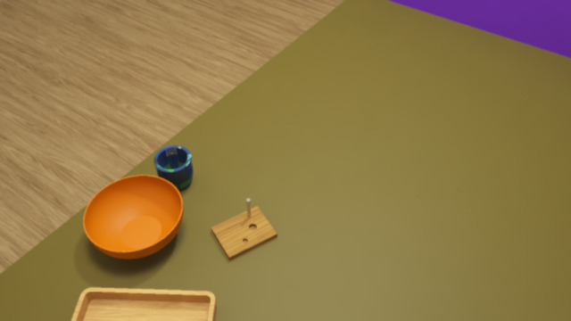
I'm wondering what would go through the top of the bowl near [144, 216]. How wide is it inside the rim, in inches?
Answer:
5
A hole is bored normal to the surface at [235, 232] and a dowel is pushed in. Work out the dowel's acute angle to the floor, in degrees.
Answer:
90
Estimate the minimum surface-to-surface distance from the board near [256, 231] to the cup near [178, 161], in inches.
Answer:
3
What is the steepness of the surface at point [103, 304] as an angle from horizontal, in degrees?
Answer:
1
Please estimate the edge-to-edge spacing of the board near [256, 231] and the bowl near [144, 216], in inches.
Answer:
2
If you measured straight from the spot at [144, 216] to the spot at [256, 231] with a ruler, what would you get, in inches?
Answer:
7
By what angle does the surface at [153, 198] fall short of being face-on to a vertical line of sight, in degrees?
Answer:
44
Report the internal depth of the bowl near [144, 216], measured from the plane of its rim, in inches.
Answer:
2
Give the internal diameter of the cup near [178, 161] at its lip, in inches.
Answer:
2
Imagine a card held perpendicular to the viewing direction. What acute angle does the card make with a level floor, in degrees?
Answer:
44
